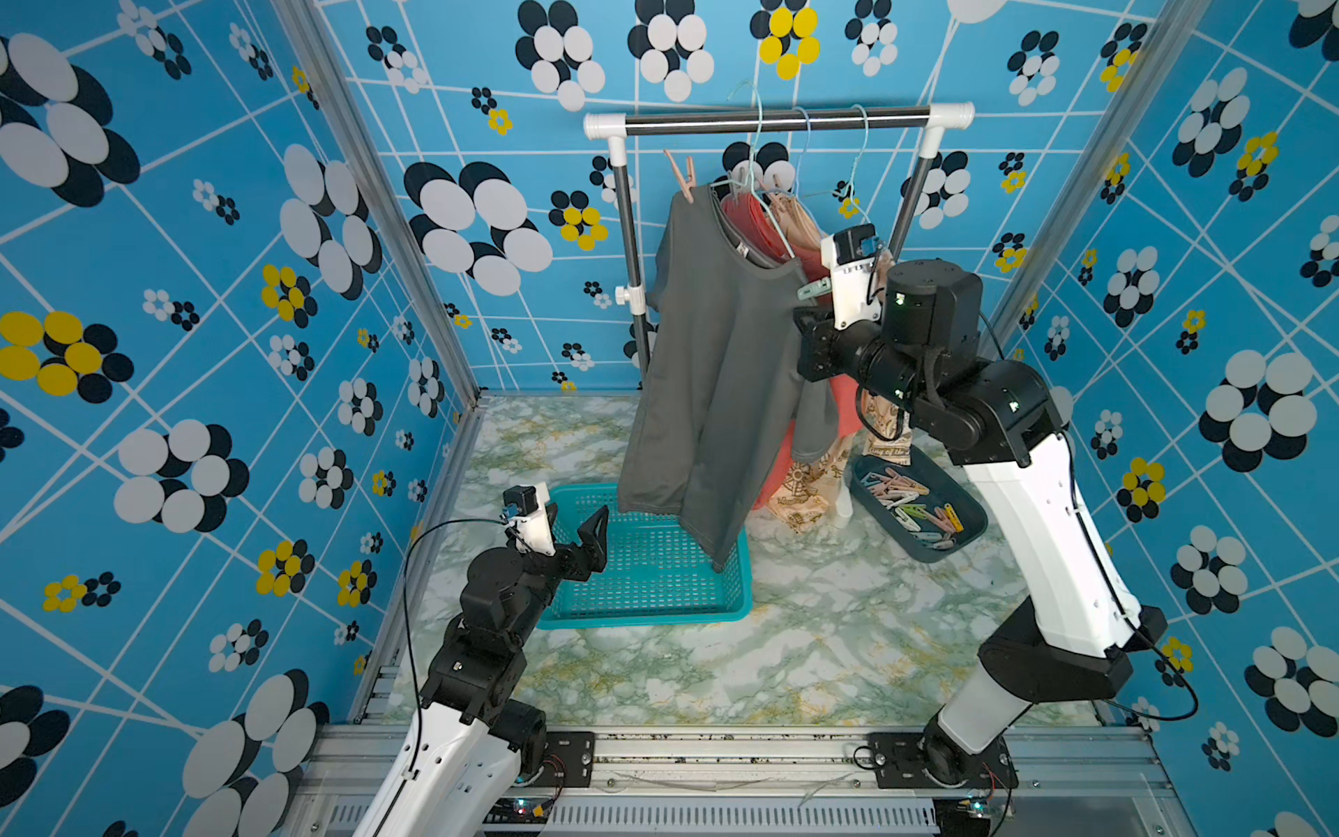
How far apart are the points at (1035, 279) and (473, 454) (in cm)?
119.5
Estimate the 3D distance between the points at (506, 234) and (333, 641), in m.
0.755
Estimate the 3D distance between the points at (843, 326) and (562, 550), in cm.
41.3
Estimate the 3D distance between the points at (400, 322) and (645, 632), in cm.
74.0
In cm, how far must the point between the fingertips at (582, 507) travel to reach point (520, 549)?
10.6
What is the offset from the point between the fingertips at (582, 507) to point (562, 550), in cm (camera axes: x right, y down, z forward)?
-0.5, 4.0, -10.1
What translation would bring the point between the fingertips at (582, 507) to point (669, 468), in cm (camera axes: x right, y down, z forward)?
11.7, -4.5, 19.5
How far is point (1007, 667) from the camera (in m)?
0.476
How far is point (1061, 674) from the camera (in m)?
0.427
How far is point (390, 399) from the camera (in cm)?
97.6
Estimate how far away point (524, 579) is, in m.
0.534
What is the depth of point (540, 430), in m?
1.158
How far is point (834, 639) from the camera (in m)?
0.869
